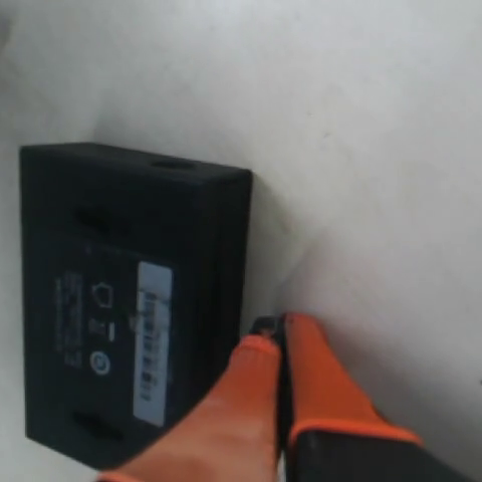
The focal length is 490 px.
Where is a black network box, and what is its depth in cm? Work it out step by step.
Position in the image: (118, 301)
Endpoints: (23, 306), (242, 306)
Size in the image = 242 - 23 = 219 px
Physical size ~ 5.4 cm
Distance from the camera = focal length * physical size / size in the image = 490 * 5.4 / 219 = 12.1 cm
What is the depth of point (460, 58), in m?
0.099
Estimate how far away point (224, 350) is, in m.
0.120
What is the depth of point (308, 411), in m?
0.076
